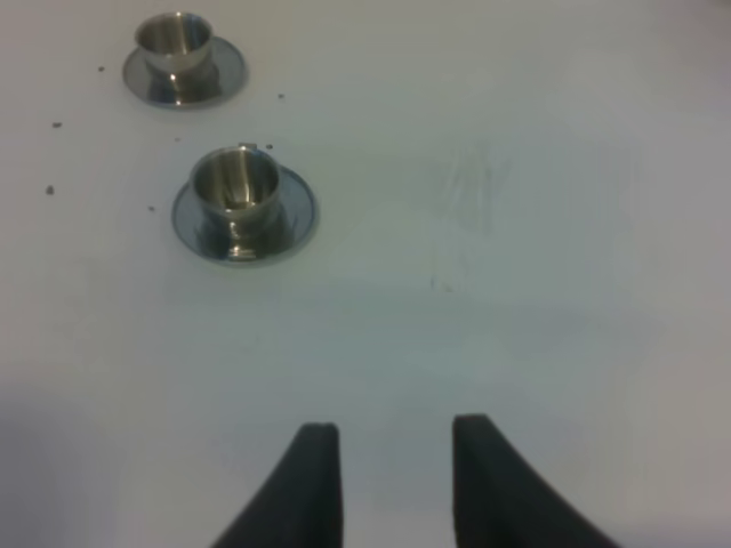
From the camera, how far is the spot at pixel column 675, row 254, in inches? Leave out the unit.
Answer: 19.1
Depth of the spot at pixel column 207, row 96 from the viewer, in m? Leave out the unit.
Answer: 0.563
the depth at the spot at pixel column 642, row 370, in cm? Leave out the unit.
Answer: 42.4
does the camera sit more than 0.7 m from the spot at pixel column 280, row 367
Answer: No
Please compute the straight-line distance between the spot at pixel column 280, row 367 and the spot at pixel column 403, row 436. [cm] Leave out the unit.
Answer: 8.5
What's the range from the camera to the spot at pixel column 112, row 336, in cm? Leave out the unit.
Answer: 42.5
